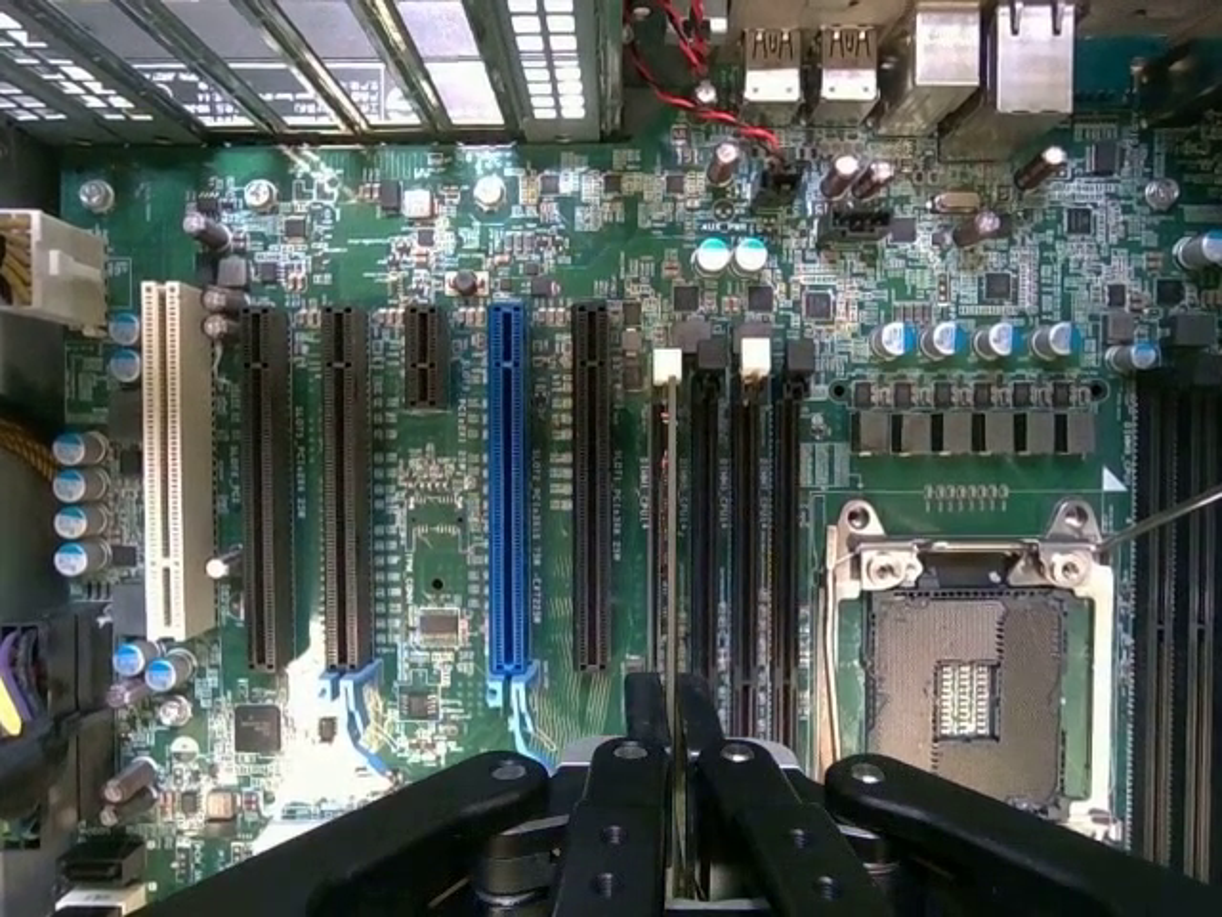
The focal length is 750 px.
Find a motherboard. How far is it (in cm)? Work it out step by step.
Location: (478, 428)
Opposite edges: (105, 524), (1135, 467)
Apparent size = sqrt((1135 - 105)**2 + (524 - 467)**2) = 1032 px
Physical size ~ 26.4 cm
Distance from the camera = focal length * physical size / apparent size = 750 * 26.4 / 1032 = 19.2 cm
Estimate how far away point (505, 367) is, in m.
0.183
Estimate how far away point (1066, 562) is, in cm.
18.5
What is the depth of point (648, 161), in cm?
18.9
